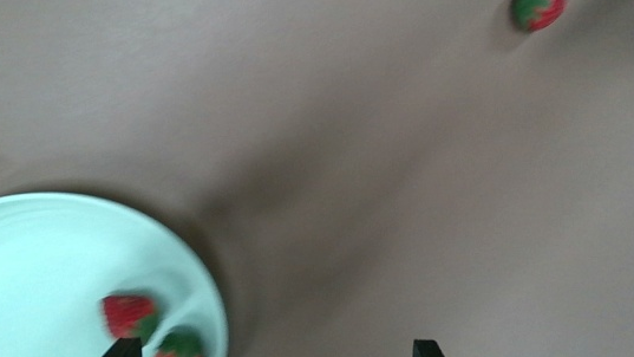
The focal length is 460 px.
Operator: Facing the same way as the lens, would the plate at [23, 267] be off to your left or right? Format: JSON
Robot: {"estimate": "left"}
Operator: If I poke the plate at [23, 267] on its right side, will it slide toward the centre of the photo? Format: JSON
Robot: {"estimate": "no"}
